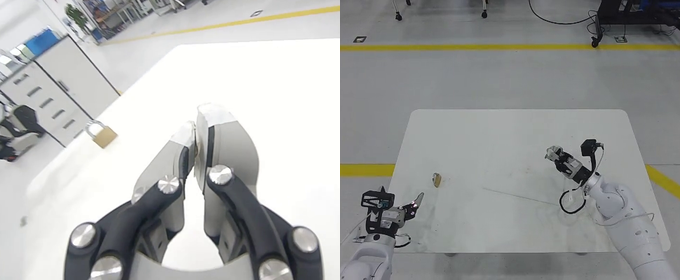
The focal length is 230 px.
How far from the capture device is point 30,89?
2113 millimetres

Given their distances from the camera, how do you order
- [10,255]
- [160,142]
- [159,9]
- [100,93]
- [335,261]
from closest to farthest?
[335,261] → [160,142] → [10,255] → [100,93] → [159,9]

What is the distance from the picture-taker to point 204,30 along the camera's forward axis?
296.9cm

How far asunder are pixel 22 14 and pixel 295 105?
23.314 feet

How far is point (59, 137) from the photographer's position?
7.852ft

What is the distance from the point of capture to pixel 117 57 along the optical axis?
175.30 inches

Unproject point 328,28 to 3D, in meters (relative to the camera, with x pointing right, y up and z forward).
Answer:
(1.163, 0.818, 1.535)

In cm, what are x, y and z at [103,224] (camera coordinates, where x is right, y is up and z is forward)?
(-2.3, -2.9, 8.2)

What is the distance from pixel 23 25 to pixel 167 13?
3664mm

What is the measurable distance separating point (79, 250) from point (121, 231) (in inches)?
0.53

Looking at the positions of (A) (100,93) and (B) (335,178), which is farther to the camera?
(A) (100,93)

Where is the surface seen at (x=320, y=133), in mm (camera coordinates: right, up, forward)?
(169, 7, 248)

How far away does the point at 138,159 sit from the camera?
0.42 meters

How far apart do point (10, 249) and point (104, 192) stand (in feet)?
6.99

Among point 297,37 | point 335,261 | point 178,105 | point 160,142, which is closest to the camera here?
point 335,261

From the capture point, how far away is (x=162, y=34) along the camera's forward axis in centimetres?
396.1

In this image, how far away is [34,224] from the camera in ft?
1.56

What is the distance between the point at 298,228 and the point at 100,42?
265.78 inches

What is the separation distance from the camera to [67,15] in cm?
557.9

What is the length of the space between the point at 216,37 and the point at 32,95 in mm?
2040

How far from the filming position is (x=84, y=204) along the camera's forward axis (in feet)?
1.39

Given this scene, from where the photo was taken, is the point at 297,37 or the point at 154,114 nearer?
the point at 154,114

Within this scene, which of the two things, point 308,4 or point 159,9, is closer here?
point 308,4
